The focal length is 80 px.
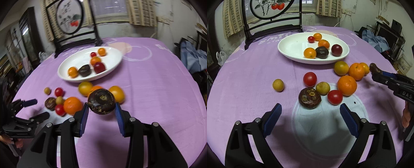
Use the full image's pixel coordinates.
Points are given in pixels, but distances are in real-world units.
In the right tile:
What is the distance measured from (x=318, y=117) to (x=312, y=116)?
11 mm

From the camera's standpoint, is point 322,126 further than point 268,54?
No

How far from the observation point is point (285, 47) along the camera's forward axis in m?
0.264

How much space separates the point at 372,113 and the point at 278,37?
49.7cm

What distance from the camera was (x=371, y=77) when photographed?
7.92 inches

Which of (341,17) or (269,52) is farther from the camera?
(341,17)

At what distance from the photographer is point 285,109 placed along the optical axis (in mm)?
140

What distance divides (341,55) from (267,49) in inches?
11.06

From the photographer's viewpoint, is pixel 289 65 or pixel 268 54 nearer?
pixel 289 65

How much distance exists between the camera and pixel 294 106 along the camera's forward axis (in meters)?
0.145

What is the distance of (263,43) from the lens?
0.318 metres

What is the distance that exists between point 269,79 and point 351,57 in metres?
0.285

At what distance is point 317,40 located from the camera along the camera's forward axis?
1.040 ft

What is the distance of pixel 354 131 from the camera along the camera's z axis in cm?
6.3

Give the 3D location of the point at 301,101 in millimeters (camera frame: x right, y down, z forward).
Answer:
(-15, 33, 131)

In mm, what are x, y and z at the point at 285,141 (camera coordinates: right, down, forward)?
(-41, 99, 101)

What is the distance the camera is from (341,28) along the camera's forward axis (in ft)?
1.697

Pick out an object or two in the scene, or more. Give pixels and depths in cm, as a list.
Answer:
- yellow-green fruit (341, 68): 18.1 cm
- dark plum (336, 50): 22.3 cm
- red tomato (335, 97): 13.7 cm
- white oval plate (289, 47): 27.4 cm
- orange (347, 85): 14.4 cm
- round purple-clothed table (245, 72): 19.3 cm
